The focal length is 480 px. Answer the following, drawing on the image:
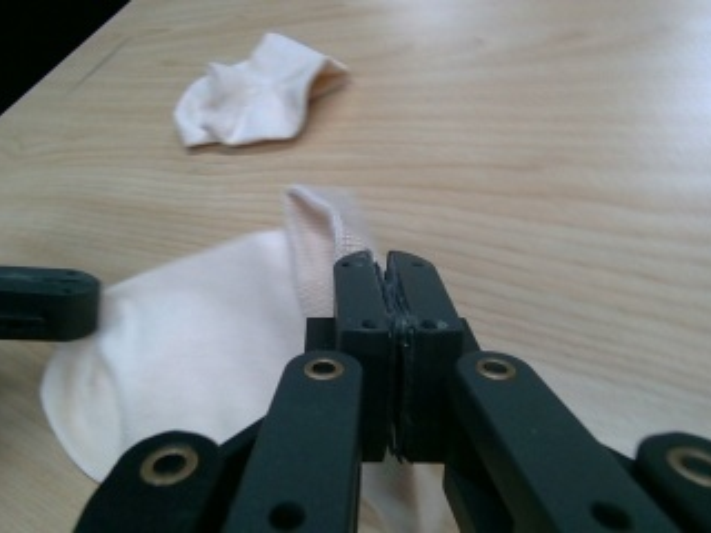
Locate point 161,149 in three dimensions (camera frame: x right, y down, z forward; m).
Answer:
(-0.121, -0.072, 0.295)

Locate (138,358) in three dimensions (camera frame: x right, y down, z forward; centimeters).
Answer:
(-8.3, 3.5, 18.1)

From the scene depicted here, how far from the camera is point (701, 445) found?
0.059 meters

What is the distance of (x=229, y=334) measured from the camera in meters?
0.181

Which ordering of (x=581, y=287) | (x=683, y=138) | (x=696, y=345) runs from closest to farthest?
(x=696, y=345), (x=581, y=287), (x=683, y=138)

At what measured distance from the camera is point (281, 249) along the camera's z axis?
0.208 m

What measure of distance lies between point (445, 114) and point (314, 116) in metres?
0.074

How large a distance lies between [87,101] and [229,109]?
0.601ft

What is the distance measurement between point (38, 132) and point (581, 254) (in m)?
0.403

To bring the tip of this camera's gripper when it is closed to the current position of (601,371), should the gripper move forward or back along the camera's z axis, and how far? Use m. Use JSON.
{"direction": "forward", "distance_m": 0.027}

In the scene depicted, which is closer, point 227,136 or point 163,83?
point 227,136

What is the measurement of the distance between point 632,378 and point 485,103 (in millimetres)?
142

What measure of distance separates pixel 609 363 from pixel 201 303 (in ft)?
0.484

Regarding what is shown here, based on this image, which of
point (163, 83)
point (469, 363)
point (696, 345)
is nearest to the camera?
point (469, 363)

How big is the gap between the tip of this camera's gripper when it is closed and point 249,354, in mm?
78

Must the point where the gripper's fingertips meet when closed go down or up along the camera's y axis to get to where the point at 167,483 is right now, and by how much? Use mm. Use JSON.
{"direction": "down", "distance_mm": 18}

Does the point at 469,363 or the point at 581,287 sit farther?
the point at 581,287

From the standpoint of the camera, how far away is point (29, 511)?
167 millimetres

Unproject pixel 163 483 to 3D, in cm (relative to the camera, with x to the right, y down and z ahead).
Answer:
(-2.1, 2.4, 5.2)

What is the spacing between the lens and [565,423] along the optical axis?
62 mm

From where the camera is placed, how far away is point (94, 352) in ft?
0.621

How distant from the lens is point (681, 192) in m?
0.168

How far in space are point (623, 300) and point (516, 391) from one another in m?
0.102

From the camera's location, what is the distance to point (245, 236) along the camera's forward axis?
22.0 centimetres

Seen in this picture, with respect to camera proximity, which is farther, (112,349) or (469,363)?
(112,349)

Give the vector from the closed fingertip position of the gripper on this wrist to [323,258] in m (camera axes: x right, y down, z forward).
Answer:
(-0.018, -0.010, 0.080)

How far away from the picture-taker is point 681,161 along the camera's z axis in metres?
0.175
